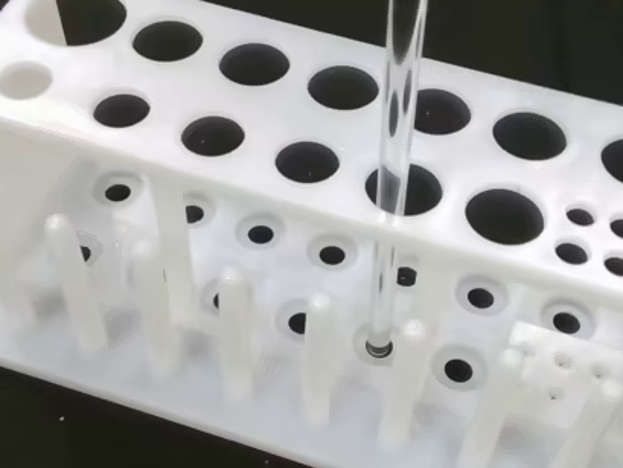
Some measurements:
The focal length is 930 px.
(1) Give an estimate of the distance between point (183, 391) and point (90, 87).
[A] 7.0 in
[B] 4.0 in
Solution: [B]
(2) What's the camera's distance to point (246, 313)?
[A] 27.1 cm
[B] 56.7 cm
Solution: [A]
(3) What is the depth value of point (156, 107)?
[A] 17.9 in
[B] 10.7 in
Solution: [B]
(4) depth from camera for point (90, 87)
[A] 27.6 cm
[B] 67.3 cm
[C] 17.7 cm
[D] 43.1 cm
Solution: [A]
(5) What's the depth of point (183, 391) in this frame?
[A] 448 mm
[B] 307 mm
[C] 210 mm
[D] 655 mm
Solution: [B]
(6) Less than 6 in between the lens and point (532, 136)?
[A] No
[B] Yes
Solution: [A]
